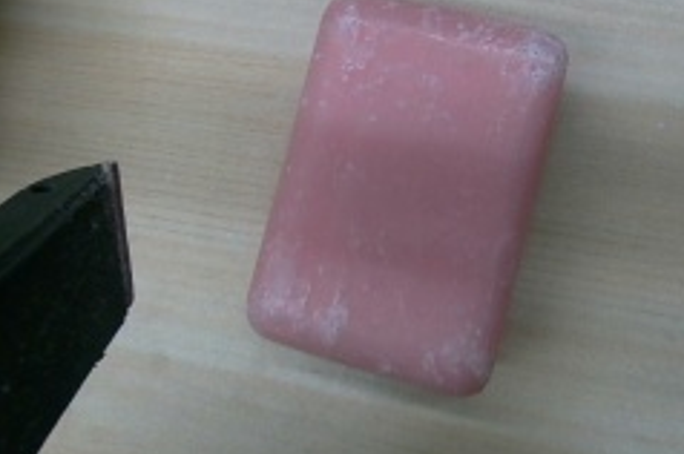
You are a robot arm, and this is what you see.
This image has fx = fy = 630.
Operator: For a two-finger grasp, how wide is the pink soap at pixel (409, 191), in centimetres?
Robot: 4.9 centimetres.
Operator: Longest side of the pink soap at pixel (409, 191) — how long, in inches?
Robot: 2.9 inches.
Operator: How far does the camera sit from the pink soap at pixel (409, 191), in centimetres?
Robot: 12.4 centimetres.
